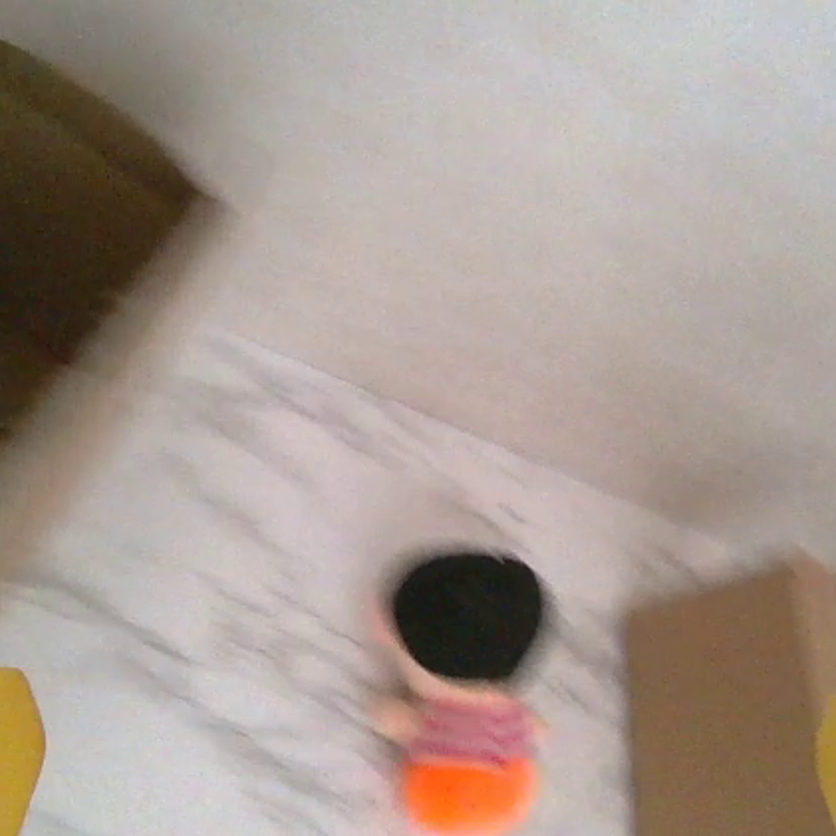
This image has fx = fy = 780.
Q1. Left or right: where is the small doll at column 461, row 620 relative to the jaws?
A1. right

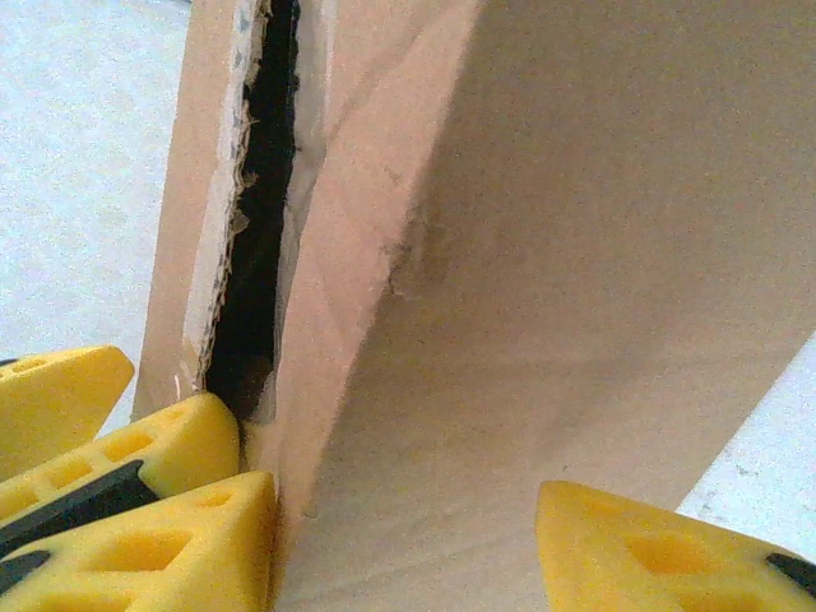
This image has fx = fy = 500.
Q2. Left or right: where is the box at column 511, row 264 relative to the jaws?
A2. right

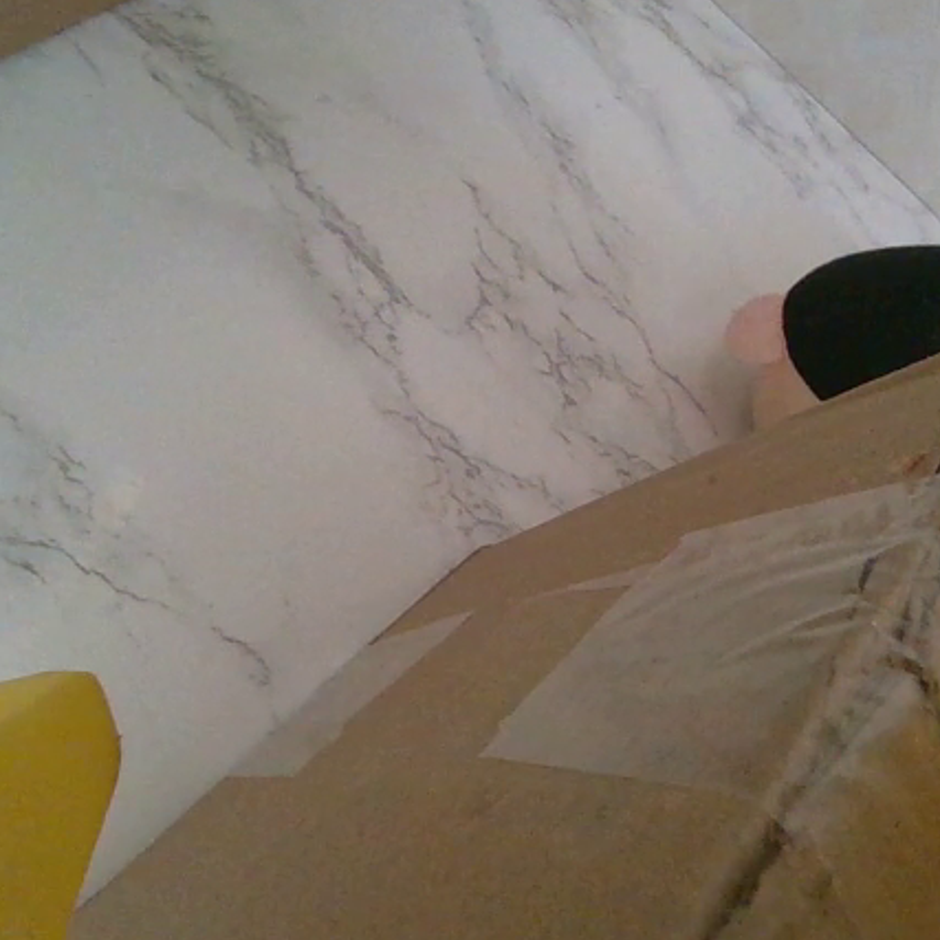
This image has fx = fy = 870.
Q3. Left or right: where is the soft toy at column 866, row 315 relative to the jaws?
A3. right

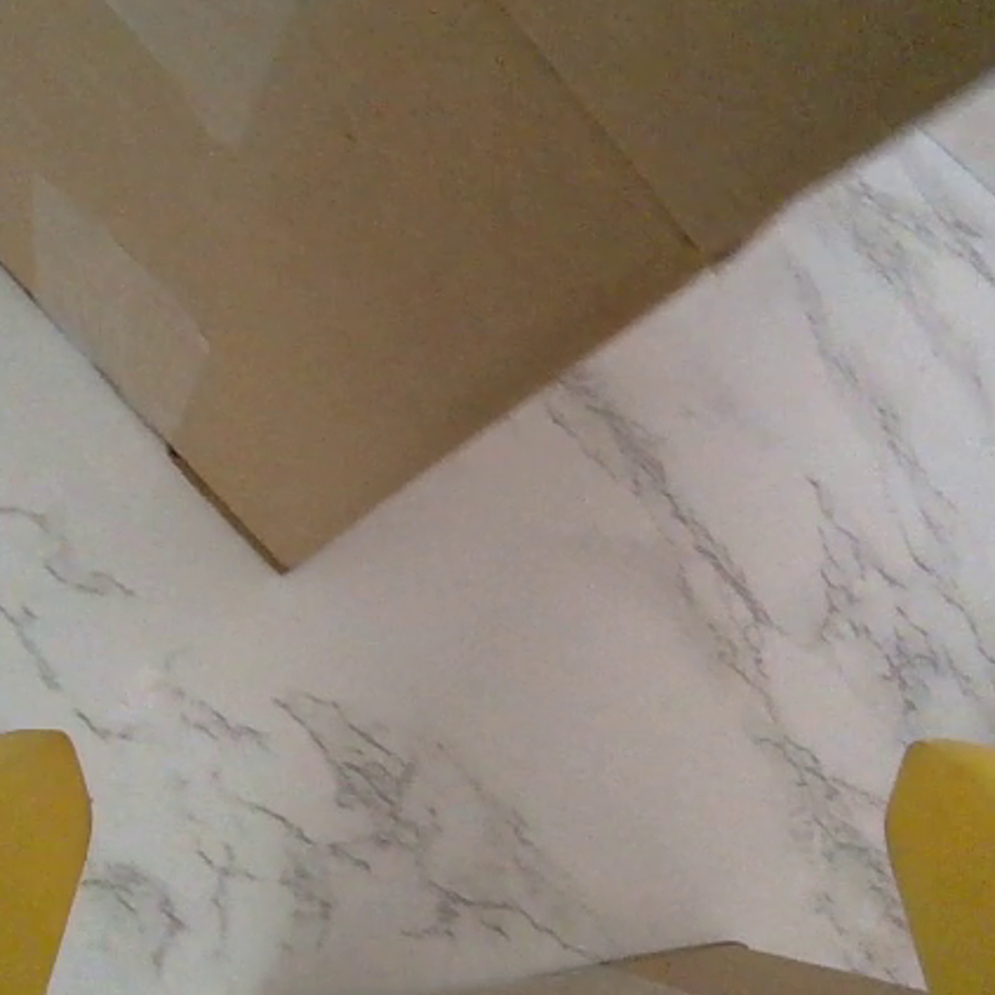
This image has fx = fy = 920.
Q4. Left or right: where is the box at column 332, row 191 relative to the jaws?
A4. left

